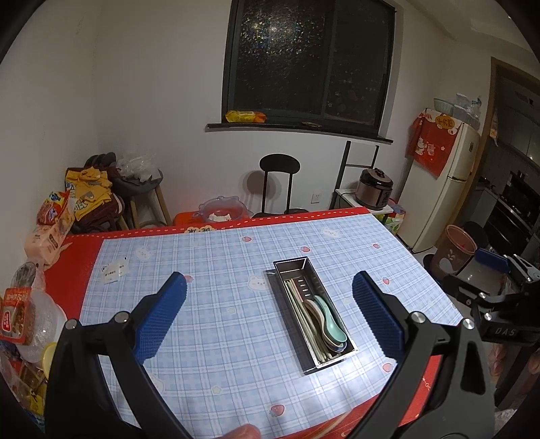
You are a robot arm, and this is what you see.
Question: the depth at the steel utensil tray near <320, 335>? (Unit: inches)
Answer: 15.3

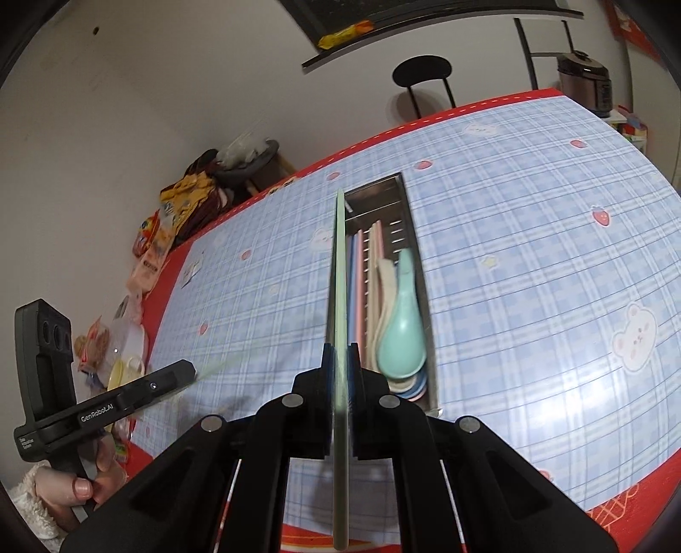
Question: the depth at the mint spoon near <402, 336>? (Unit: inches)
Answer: 8.0

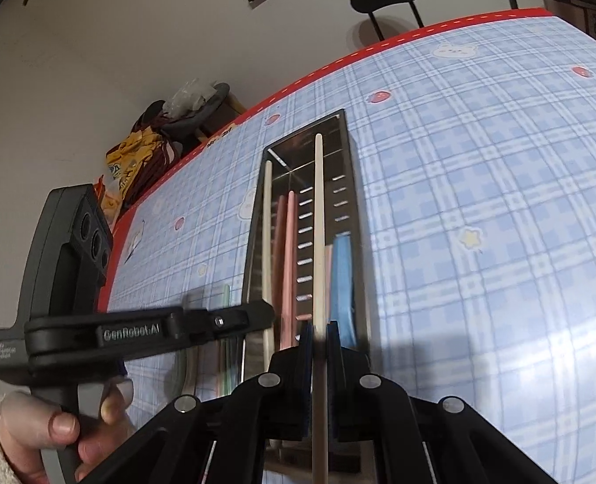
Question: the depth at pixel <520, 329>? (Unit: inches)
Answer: 4.3

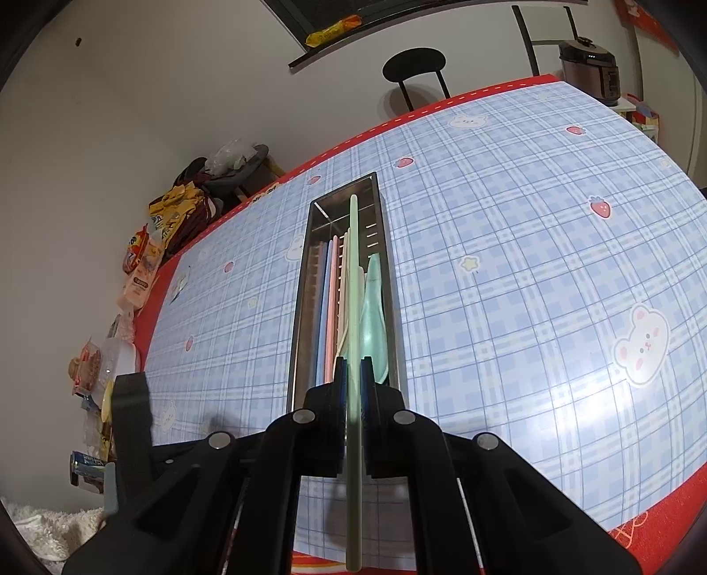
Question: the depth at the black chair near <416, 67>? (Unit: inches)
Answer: 28.0

